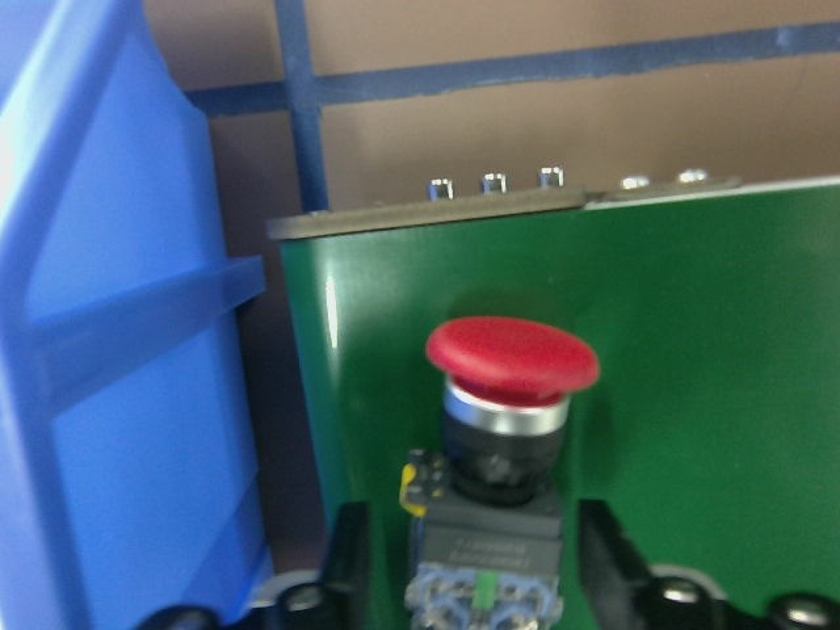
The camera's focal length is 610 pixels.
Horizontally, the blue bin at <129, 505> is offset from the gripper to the left.
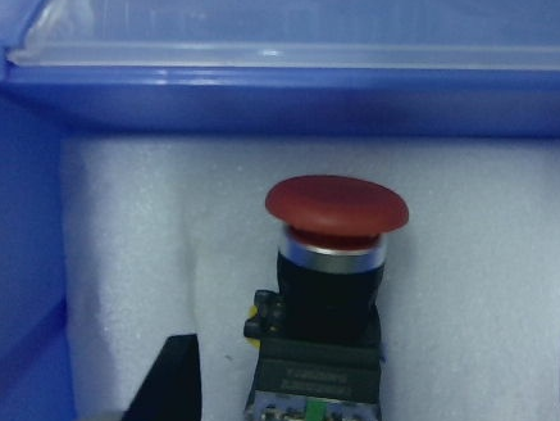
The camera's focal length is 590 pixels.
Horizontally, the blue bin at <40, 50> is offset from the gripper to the left.
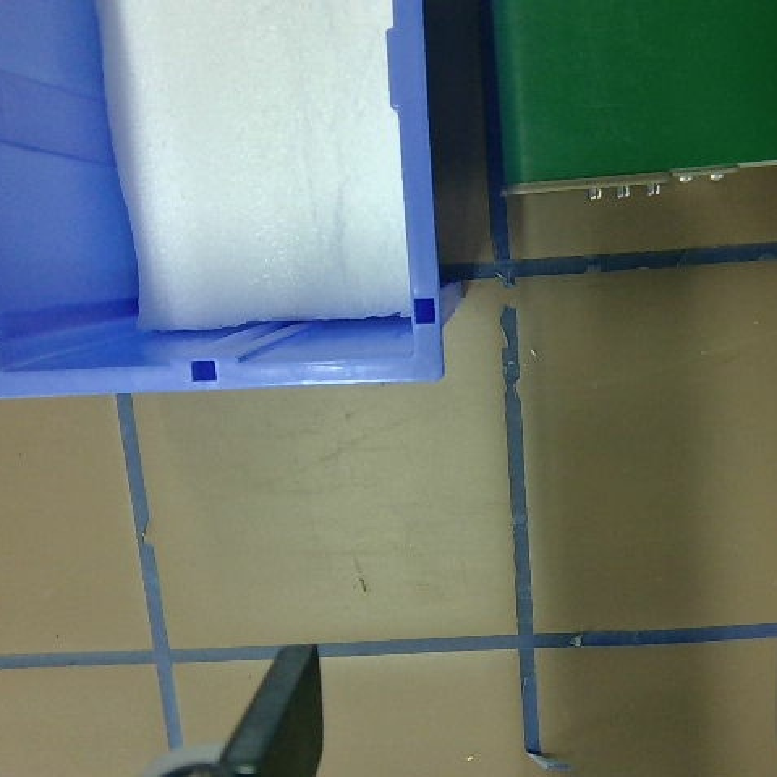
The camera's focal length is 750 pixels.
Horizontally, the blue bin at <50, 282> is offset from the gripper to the left.
